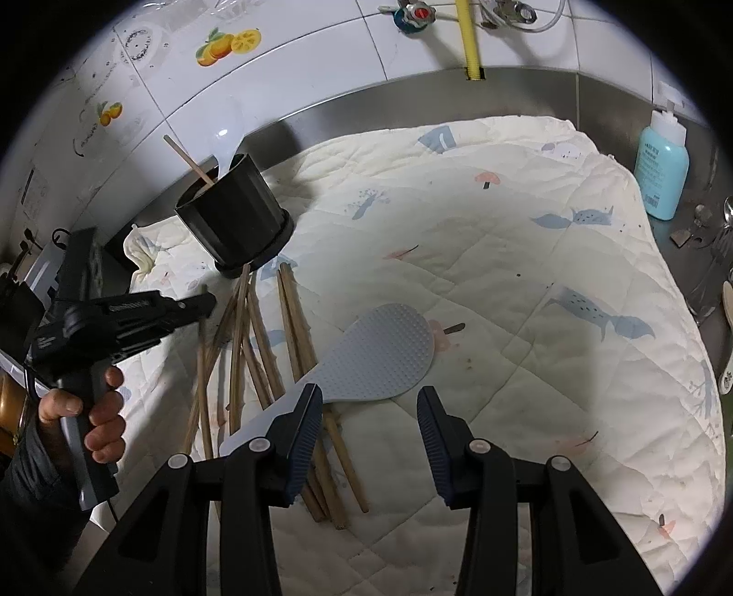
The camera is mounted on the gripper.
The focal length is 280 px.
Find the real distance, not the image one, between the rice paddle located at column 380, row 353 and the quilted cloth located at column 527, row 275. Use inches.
approx. 4.8 in
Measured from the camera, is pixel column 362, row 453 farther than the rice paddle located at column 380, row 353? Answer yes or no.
no
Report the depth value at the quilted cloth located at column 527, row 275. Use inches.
approx. 7.2 in
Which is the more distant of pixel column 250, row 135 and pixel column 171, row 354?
pixel column 250, row 135
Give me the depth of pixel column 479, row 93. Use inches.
approx. 10.8 in
